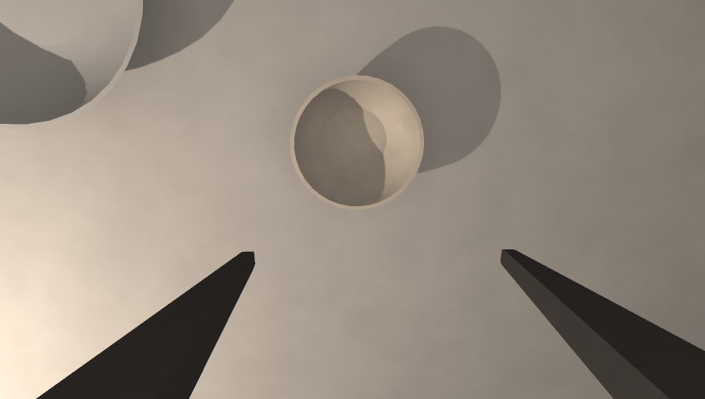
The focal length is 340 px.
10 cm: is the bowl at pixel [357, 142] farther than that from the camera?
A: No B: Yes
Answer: B: Yes
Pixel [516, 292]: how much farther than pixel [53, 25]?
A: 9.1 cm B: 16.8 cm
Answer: A: 9.1 cm
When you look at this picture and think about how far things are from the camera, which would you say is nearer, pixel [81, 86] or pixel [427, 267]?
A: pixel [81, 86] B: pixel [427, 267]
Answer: A: pixel [81, 86]
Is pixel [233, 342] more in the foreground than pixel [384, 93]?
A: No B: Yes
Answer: A: No
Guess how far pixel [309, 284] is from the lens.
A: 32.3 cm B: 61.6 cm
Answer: A: 32.3 cm
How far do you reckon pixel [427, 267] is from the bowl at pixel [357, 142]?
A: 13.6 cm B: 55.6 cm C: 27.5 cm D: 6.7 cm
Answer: A: 13.6 cm
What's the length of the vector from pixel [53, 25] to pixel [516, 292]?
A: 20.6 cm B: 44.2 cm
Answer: B: 44.2 cm
